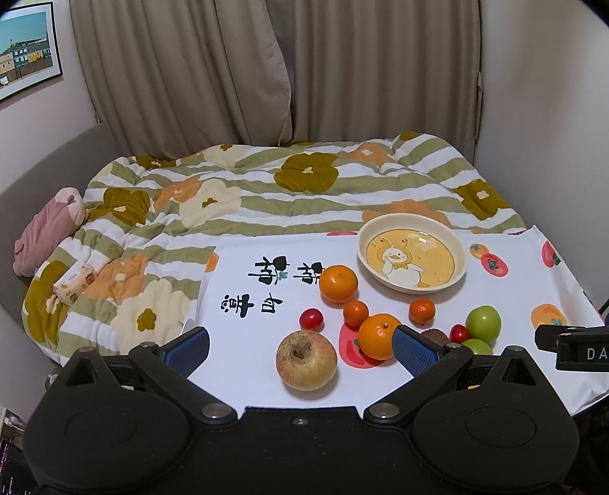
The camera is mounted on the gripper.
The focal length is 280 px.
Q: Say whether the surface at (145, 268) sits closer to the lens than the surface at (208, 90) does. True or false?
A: true
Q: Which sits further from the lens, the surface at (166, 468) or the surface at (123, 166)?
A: the surface at (123, 166)
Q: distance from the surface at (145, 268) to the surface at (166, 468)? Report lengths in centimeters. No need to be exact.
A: 92 centimetres
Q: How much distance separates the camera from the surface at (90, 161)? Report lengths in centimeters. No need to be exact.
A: 111 centimetres
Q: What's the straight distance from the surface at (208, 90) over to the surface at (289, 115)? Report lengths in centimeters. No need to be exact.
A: 45 centimetres
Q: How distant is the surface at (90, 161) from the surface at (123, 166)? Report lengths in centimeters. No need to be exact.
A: 23 centimetres
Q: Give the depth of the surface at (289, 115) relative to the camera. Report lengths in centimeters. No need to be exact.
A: 120 centimetres
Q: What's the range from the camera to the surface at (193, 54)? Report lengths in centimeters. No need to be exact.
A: 104 centimetres
